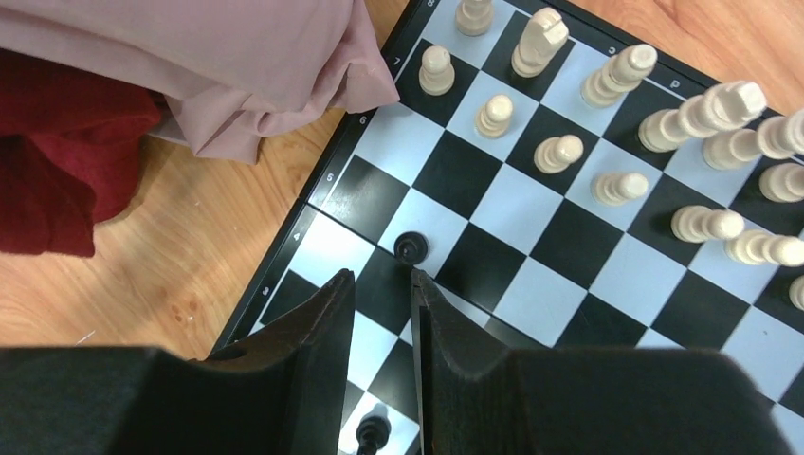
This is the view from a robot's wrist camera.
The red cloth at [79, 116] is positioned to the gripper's left.
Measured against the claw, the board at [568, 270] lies right.
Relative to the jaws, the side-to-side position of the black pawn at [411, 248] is 1.2 cm to the right.
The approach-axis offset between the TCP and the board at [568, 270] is 2.4 cm.
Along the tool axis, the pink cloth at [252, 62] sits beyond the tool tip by 2.2 cm.
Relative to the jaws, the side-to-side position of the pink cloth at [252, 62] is 3.3 cm to the left.
